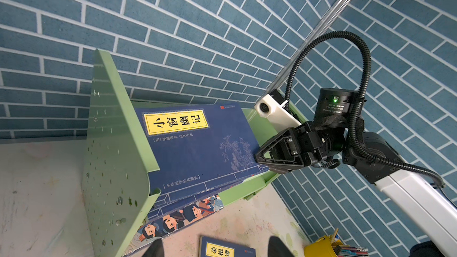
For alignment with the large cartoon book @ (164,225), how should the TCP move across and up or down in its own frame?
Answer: Left by 9.4 cm, then down by 19.9 cm.
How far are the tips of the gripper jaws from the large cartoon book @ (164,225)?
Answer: Roughly 28.3 cm.
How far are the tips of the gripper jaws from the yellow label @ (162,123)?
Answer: Roughly 19.3 cm.
